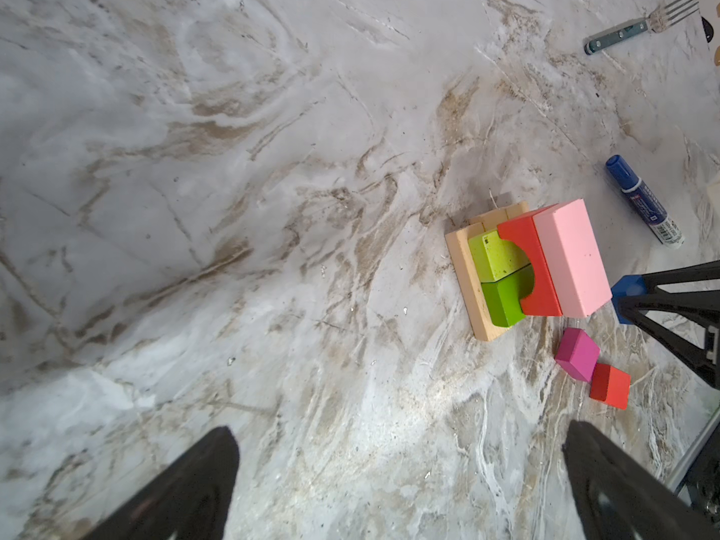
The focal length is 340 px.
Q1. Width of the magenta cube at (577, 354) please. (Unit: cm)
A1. My estimate is 3.5 cm.

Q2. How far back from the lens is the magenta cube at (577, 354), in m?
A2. Approximately 0.277 m.

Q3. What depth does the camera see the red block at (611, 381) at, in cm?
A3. Close to 29.4 cm.

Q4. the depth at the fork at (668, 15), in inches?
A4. Somewhere near 16.4 in.

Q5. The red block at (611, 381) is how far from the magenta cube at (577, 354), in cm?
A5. Close to 4.9 cm.

